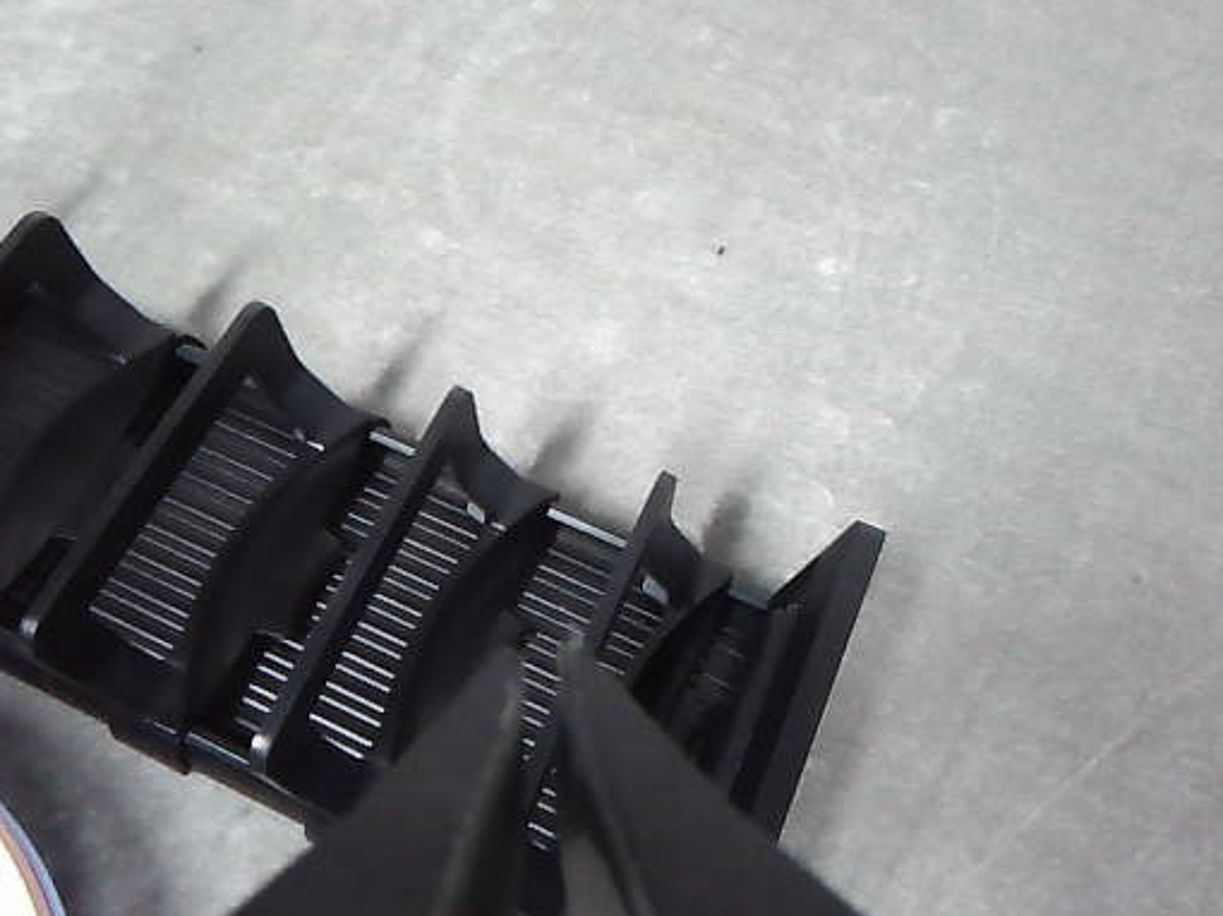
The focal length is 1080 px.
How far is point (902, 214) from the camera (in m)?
0.396
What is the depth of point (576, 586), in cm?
32.6
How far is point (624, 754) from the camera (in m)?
0.093
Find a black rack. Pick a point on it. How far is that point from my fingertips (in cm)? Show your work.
Where the fingertips would meet: pixel (545, 683), depth ≈ 12.3 cm
Black rack: pixel (125, 516), depth ≈ 26.8 cm
Forward = object depth − fingertip depth = 26.8 − 12.3 = 14.5 cm
Right of the fingertips ≈ -10.3 cm
Down from the fingertips ≈ -0.7 cm
Distance = √(forward² + right² + down²) = √(14.5² + (-10.3)² + (-0.7)²) = 17.8 cm
